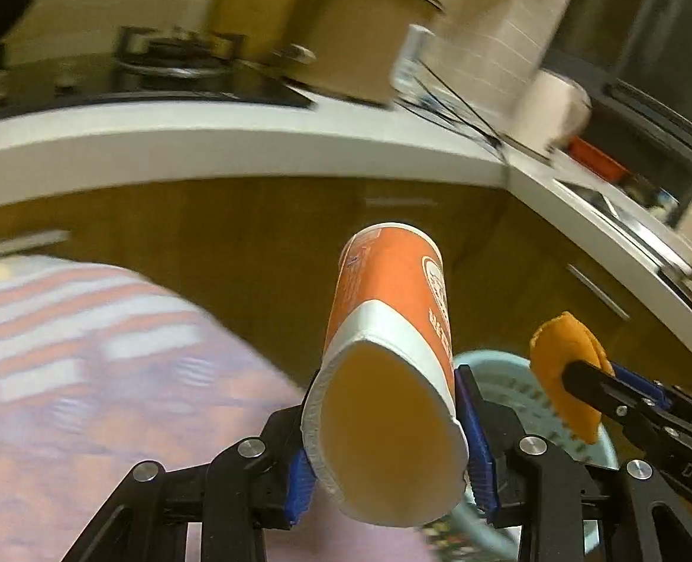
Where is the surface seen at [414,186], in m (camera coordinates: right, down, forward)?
(0.098, -0.138, 0.508)

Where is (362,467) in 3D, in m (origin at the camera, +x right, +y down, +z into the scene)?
(0.003, 0.051, 0.090)

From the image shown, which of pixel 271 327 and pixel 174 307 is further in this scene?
pixel 271 327

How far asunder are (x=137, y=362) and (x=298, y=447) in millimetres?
185

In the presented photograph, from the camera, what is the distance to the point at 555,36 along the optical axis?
97.0 centimetres

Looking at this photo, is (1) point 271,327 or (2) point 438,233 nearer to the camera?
(1) point 271,327

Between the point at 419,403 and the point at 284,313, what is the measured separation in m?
0.475

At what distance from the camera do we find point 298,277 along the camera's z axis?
50.9 cm

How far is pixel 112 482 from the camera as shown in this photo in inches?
5.88

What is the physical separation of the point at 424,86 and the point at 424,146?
802mm

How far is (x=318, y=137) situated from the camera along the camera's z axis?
357mm

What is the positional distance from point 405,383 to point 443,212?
549 millimetres

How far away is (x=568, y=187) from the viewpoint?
0.620m

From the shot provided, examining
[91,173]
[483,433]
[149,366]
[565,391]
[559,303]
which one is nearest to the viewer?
[483,433]

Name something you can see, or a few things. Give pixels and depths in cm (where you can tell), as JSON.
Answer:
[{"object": "bin", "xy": [513, 376], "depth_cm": 42.4}, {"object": "pinkish patterned cloth", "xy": [70, 370]}, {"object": "peel", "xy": [558, 352], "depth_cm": 15.6}]

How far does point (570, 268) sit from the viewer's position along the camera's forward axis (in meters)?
0.538

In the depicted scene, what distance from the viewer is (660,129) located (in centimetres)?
72.9

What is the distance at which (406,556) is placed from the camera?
171 mm
